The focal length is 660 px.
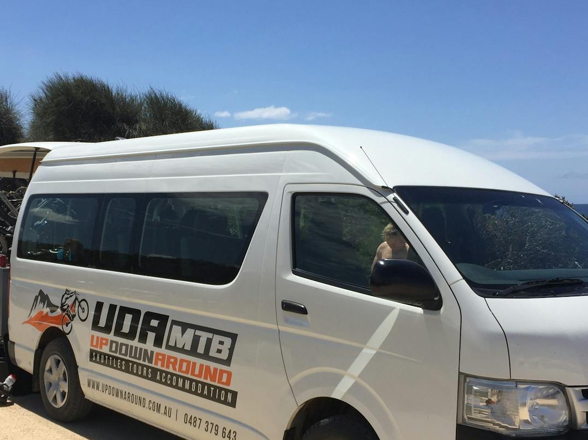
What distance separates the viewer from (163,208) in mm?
5079

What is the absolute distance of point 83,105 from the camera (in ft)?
83.0

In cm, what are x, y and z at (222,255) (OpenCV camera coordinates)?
(-49, 24, 448)

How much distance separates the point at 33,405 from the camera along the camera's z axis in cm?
671

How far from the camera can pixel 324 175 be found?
13.1 ft

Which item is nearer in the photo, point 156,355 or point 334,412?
point 334,412

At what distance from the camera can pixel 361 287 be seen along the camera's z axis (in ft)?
12.0

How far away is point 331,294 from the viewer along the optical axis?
12.3 feet

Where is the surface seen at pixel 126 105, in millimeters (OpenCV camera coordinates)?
(-6594, -4483, 25975)

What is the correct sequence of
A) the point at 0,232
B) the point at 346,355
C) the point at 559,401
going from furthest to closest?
the point at 0,232, the point at 346,355, the point at 559,401

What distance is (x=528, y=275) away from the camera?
11.6ft

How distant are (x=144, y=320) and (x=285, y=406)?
1566mm

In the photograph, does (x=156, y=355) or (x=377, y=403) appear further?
(x=156, y=355)

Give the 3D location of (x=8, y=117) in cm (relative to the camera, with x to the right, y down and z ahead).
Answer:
(-1084, -390, 2501)

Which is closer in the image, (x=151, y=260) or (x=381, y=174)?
(x=381, y=174)

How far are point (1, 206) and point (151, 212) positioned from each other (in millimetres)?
4808

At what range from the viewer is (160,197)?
16.8 feet

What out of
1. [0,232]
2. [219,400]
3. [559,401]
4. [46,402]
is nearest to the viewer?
[559,401]

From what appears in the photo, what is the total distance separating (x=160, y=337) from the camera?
4.84 m

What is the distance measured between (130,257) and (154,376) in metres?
0.99

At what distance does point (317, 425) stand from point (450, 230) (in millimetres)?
1349

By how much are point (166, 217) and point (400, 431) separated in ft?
8.27

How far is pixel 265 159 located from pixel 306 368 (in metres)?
1.41
